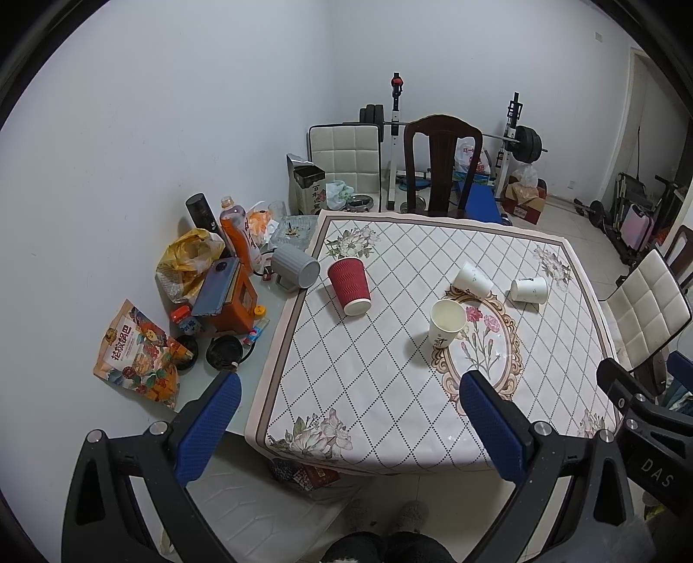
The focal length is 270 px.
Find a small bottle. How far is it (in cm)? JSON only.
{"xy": [232, 219], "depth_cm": 57.6}
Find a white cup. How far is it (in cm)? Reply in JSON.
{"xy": [448, 315], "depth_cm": 48.0}
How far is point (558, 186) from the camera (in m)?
2.046
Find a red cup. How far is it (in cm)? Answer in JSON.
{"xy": [347, 274], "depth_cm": 57.8}
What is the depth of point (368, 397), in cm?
47.8
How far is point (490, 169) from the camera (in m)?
2.004
